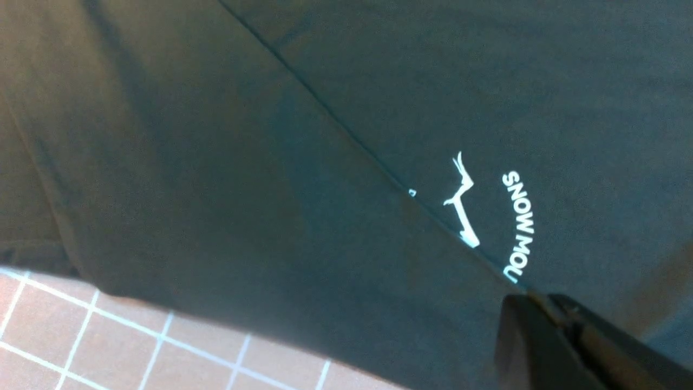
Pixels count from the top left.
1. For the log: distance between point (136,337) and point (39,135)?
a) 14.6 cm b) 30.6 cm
a) 14.6 cm
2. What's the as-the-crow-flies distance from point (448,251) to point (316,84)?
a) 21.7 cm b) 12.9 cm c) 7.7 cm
b) 12.9 cm
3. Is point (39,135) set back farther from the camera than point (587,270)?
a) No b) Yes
b) Yes
